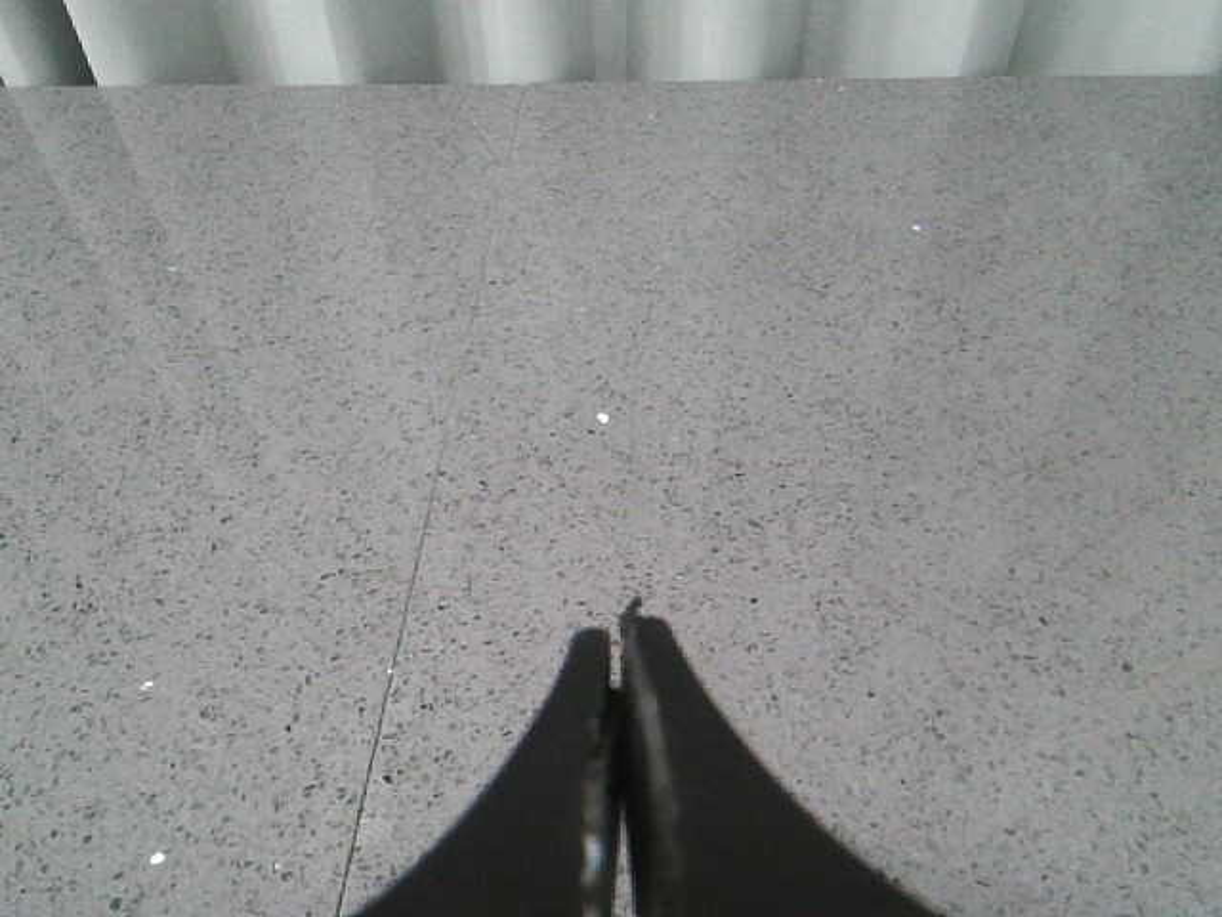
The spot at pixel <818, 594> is 0.000 metres above the floor.
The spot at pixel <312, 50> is 0.020 metres above the floor.
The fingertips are 0.166 metres off the floor.
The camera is 0.272 metres above the floor.
